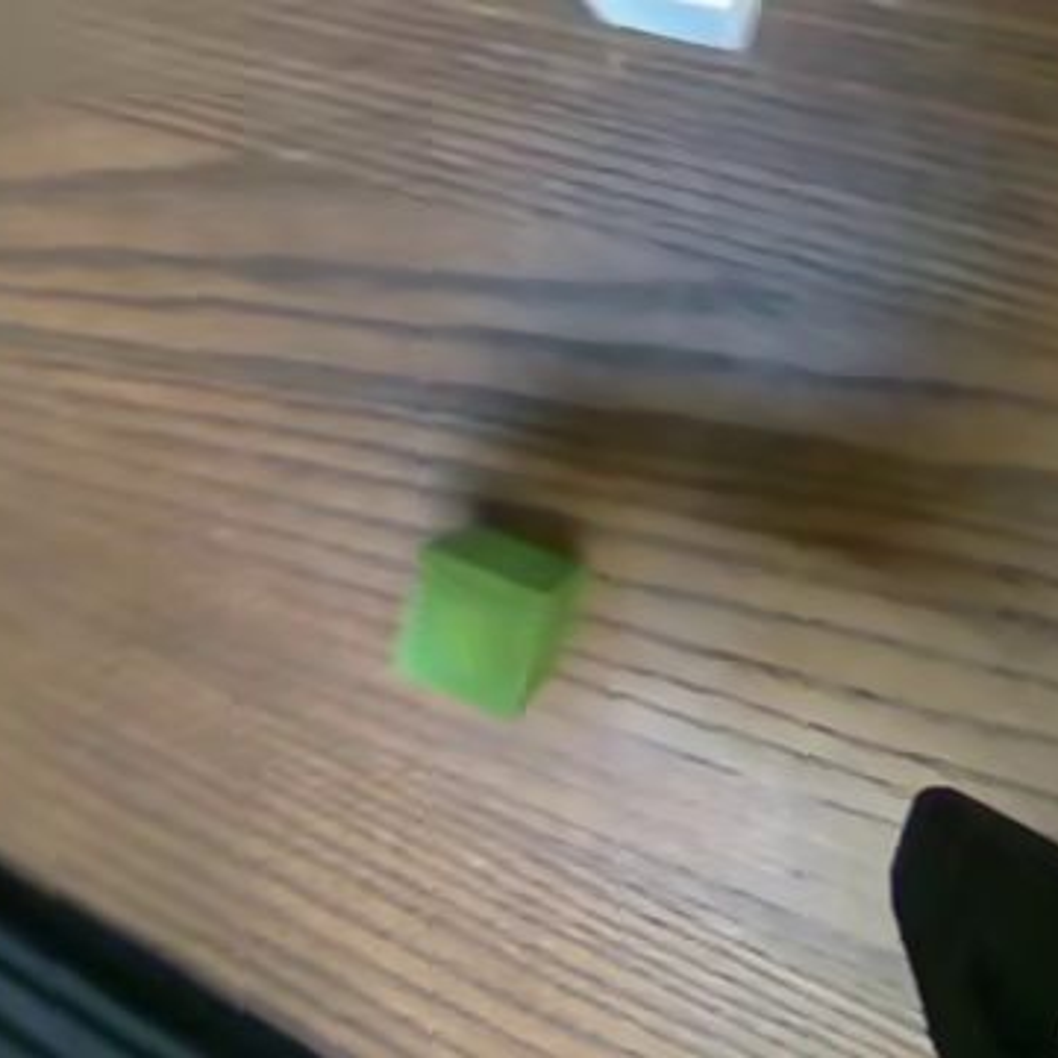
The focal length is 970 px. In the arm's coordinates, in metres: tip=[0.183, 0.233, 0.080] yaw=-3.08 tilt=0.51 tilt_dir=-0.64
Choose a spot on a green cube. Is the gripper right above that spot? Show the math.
Green cube: at (486, 618)
Spot straight below the gripper: (630, 617)
Gap right in the image ≈ -0.021 m
Gap up in the image ≈ 0.003 m
Image right, in the arm's axes = (cos(yaw), sin(yaw)) = (cos(-3.08), sin(-3.08)) = (-0.998, -0.062)
Image up, in the arm's axes = (-sin(yaw), cos(yaw)) = (0.062, -0.998)
Move = gap right × image right + gap up × image up = -0.021 × (-0.998, -0.062) + 0.003 × (0.062, -0.998) = (0.021, -0.002) m
Target = tip + move = (0.183, 0.233) + (0.021, -0.002) = (0.204, 0.231) m
Distance to move = √(0.021² + (-0.002)²) = 0.021 m
Lined up (within 0.02 m)? 0.021 ≥ 0.02, so no
